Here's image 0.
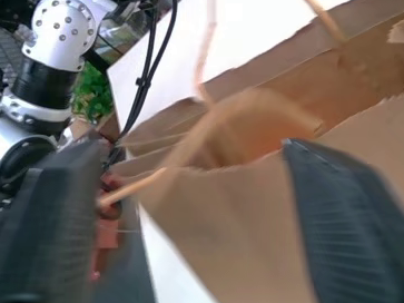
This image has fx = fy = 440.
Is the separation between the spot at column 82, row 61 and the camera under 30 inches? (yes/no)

yes

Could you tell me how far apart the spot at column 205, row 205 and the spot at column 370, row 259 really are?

They're about 4.6 inches apart.

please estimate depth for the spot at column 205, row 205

The depth is 7.1 inches.

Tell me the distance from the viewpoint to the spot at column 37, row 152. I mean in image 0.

15.0 inches.

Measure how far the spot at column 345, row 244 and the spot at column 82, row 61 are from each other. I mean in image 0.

About 14.6 inches apart.

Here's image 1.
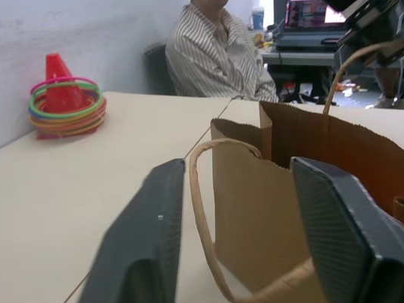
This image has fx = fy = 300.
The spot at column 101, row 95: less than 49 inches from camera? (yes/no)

yes

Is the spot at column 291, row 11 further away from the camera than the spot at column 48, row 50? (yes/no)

yes

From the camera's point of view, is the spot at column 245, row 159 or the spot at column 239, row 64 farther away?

The spot at column 239, row 64.

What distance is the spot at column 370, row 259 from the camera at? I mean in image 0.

Approximately 2.7 inches.

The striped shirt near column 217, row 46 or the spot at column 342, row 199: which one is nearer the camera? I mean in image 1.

It looks like the spot at column 342, row 199 is nearer.

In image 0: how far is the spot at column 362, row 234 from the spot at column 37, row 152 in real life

14.0 inches or so.

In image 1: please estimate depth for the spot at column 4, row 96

26.4 inches.

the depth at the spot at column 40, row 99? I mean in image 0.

It's 15.4 inches away.

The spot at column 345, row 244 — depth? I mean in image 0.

It's 2.9 inches away.

